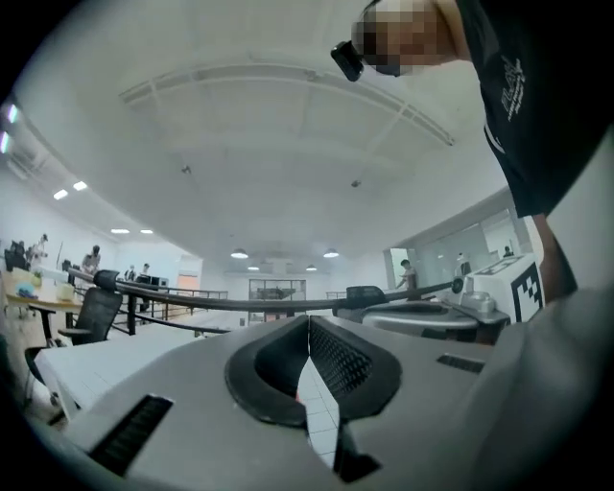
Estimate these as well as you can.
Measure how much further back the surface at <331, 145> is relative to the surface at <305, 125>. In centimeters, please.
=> 38
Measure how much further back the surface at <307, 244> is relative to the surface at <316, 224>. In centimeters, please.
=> 110
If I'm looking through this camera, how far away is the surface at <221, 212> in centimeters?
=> 410
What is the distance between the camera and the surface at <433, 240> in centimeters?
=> 406
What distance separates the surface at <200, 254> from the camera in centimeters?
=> 411
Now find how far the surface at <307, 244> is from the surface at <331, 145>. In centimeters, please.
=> 421
